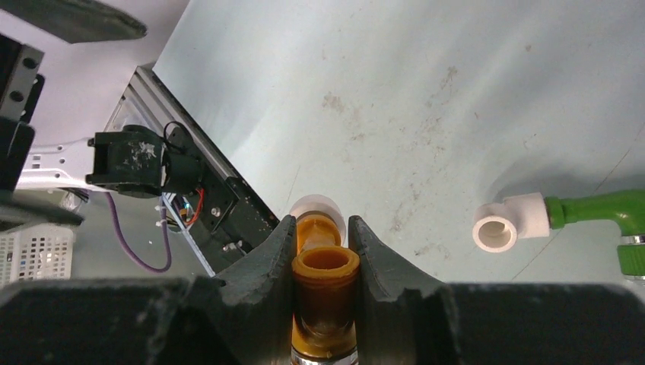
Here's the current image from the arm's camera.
The estimated width of the white elbow fitting at [509, 220] is 35 mm.
Of the white elbow fitting at [509, 220] and the white basket at [34, 247], the more distant from the viewpoint is the white basket.
